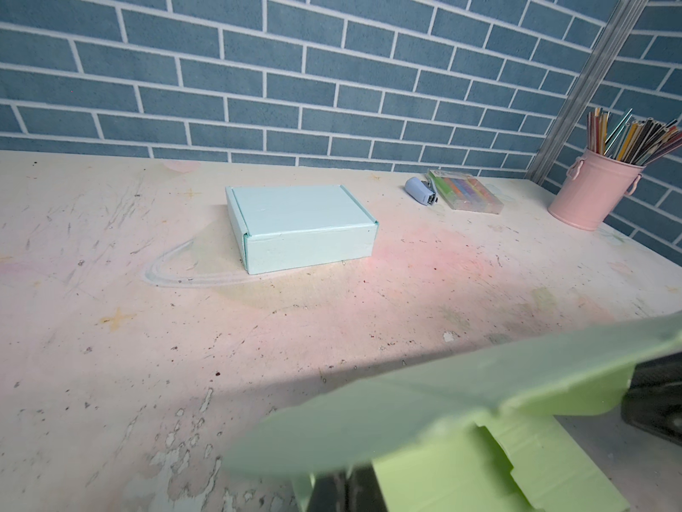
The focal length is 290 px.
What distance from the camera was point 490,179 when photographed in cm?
70.7

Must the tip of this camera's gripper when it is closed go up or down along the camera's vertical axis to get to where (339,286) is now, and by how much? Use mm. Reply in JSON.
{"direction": "up", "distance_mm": 26}

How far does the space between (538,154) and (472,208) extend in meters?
0.42

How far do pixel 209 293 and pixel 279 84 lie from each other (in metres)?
0.39

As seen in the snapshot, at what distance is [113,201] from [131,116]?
18.9cm

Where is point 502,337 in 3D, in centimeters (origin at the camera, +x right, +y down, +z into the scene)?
(16.4, 7.9, 28.6)

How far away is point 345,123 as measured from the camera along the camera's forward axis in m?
0.59

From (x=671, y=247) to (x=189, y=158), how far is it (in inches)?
36.86

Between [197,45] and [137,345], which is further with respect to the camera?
[197,45]

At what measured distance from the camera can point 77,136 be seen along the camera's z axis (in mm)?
471

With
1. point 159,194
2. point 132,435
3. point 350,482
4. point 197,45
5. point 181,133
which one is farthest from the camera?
point 181,133

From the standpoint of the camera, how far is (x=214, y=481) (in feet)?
0.51

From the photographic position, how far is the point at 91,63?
432 mm

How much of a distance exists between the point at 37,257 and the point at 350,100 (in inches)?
19.67

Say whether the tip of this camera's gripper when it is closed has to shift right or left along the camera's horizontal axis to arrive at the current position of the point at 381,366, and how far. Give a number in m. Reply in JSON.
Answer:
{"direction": "right", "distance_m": 0.034}

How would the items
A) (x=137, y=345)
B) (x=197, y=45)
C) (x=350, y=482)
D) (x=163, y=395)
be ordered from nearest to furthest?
(x=350, y=482) < (x=163, y=395) < (x=137, y=345) < (x=197, y=45)

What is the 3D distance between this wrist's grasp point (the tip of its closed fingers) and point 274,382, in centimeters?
13.3

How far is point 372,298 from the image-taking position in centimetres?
30.0

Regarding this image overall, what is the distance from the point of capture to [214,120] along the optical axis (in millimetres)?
515

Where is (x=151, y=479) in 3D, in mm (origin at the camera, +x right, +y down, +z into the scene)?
(-106, 117, 152)

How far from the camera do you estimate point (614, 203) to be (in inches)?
21.12

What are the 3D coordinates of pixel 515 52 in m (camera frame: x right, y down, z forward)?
(0.356, -0.383, 0.616)

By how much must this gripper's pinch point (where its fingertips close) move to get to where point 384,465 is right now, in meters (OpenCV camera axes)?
(0.027, 0.065, 0.081)

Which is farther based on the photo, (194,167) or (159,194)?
(194,167)

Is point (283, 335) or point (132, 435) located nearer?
point (132, 435)

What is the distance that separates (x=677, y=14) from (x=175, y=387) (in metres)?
0.98

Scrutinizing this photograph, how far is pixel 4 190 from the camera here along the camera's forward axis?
347mm
